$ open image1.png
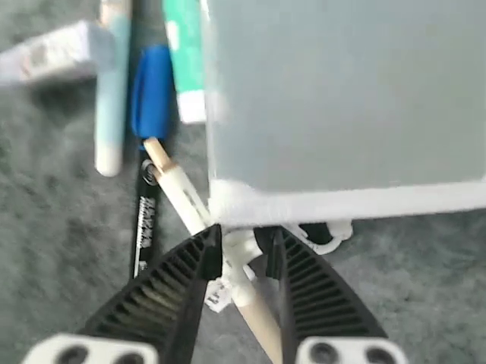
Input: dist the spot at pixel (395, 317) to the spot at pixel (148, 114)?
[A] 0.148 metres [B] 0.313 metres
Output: A
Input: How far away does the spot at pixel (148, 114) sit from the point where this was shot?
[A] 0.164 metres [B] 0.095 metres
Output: A
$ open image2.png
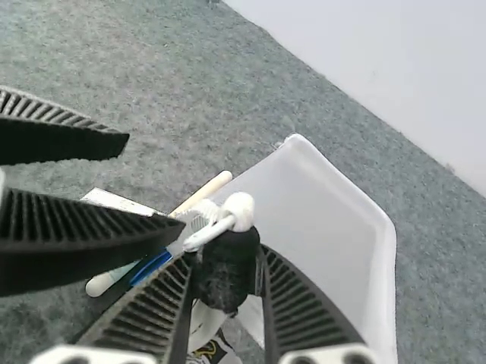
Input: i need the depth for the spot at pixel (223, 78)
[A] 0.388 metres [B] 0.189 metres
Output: A
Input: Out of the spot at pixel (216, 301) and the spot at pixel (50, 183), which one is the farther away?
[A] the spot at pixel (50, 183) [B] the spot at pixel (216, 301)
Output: A
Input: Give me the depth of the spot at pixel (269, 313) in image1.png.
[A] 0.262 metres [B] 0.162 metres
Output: B
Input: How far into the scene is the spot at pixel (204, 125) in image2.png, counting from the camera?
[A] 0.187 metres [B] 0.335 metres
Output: B
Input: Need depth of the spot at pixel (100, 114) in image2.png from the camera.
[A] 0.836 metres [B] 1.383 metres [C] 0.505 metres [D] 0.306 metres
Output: D
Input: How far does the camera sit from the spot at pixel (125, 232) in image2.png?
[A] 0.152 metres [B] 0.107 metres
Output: B
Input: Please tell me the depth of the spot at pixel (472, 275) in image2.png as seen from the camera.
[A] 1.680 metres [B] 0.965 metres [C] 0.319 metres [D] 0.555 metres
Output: C
